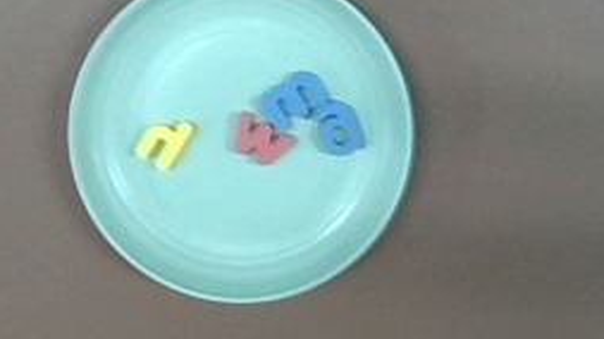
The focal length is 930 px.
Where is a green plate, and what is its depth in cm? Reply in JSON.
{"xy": [223, 225], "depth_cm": 56.9}
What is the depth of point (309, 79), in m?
0.552
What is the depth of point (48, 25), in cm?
55.4
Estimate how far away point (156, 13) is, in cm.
54.0
